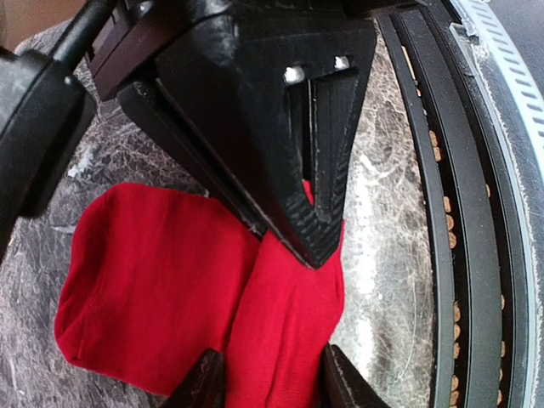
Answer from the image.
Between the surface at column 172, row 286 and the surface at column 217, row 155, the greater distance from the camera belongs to the surface at column 172, row 286.
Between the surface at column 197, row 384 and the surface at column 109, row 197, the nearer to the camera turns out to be the surface at column 197, row 384.
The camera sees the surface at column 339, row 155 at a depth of 3.3 inches.
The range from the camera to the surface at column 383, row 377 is 3.8 inches.
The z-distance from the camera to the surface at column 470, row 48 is 5.7 inches.
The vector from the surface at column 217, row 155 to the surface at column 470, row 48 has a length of 7.7 inches.
